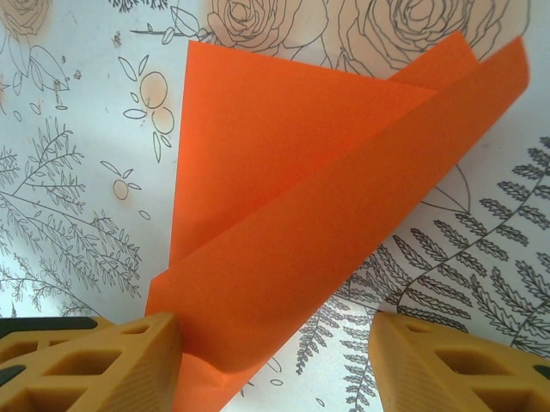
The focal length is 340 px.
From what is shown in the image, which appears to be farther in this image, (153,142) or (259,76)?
(153,142)

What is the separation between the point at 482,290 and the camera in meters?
0.08

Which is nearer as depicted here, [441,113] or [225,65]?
[441,113]

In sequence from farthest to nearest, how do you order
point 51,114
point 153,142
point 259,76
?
point 51,114 > point 153,142 > point 259,76

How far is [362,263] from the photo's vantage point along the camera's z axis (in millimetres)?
90

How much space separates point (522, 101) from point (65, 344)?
10.7cm

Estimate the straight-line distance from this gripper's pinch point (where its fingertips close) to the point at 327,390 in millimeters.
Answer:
31

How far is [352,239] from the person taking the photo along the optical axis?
0.08 m

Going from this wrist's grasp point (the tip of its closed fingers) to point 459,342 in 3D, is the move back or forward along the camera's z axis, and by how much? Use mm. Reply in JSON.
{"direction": "back", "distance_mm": 21}

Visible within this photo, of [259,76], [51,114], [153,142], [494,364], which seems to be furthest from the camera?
[51,114]

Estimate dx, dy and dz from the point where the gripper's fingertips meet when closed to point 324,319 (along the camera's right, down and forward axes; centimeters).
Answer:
(1.4, 0.0, 0.7)

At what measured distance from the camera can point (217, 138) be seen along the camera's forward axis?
0.10m

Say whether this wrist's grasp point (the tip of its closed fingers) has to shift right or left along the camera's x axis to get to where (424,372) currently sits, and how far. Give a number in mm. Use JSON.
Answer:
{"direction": "right", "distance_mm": 28}

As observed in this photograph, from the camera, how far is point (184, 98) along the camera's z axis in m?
0.10

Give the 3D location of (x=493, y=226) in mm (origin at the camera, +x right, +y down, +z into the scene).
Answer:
(48, 5, 73)

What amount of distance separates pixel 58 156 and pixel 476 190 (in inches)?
6.15

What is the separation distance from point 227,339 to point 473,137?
7.7 centimetres

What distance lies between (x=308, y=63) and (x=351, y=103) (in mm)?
16

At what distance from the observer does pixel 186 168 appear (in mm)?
107

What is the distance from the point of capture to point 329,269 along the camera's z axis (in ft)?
0.27

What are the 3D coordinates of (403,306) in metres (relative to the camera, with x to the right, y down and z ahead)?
(0.033, 0.026, 0.088)

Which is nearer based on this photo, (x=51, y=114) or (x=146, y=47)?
(x=146, y=47)

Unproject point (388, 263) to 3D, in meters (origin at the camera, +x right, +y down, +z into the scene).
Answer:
(0.029, 0.015, 0.087)

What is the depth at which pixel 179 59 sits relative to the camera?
0.335ft

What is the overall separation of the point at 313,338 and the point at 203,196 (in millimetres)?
56

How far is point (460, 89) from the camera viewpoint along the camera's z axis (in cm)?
6.7

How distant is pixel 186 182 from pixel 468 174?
0.08 meters
